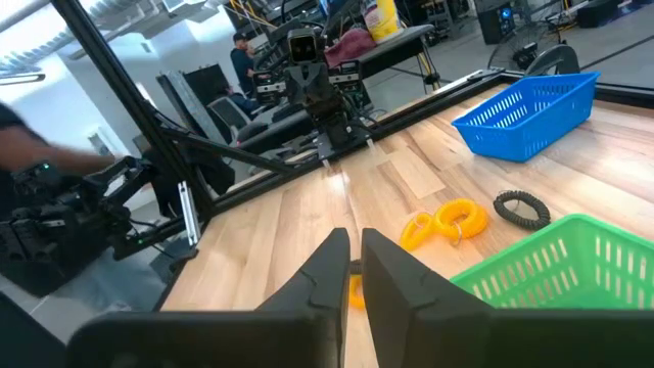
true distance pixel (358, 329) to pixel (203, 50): 218.1 inches
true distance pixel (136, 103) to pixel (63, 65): 206.0 inches
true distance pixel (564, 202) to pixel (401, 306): 13.7 inches
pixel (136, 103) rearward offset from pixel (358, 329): 14.9 inches
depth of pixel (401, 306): 2.8 inches
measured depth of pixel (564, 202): 13.1 inches
